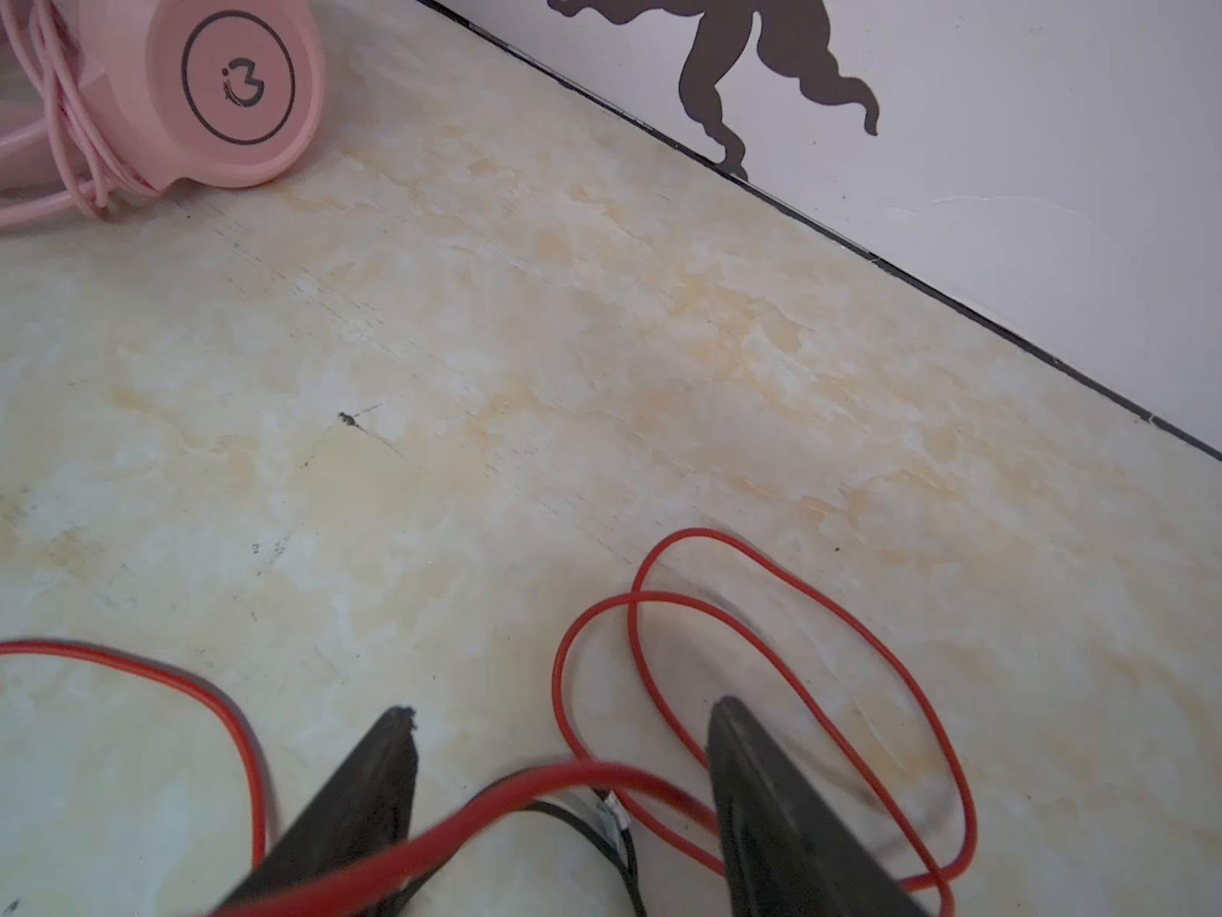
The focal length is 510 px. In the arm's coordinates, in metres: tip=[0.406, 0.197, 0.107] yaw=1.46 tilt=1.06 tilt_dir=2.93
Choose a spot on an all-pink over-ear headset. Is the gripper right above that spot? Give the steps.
All-pink over-ear headset: at (177, 87)
Going straight down, the gripper lands at: (505, 759)
Error right in the picture ≈ -0.157 m
Error up in the picture ≈ 0.226 m
Picture right, in the arm's axes = (cos(yaw), sin(yaw)) = (cos(1.46), sin(1.46)) = (0.111, 0.994)
Picture up, in the arm's axes = (-sin(yaw), cos(yaw)) = (-0.994, 0.111)
Move = error right × picture right + error up × picture up = -0.157 × (0.111, 0.994) + 0.226 × (-0.994, 0.111) = (-0.242, -0.131) m
Goal = tip + move = (0.406, 0.197) + (-0.242, -0.131) = (0.164, 0.066) m
Distance to move = √((-0.242)² + (-0.131)²) = 0.275 m
Lined up (within 0.02 m)? 0.275 ≥ 0.02, so no
